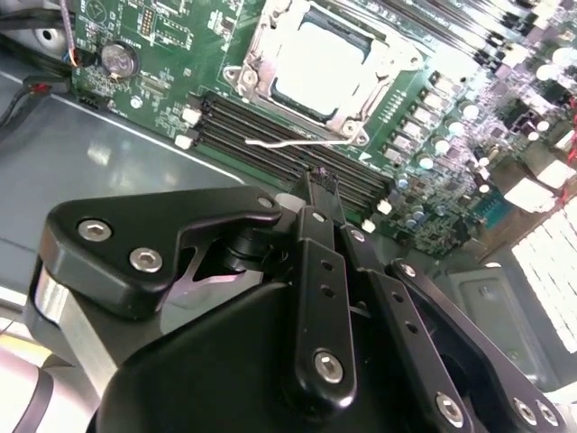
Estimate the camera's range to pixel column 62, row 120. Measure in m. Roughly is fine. 0.23 m
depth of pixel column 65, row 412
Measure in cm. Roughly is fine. 27 cm
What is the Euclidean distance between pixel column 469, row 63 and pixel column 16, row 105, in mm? 263 mm
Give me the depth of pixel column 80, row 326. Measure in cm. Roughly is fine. 7 cm
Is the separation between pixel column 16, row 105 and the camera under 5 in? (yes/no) no
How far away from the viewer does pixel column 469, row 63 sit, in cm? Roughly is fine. 20 cm
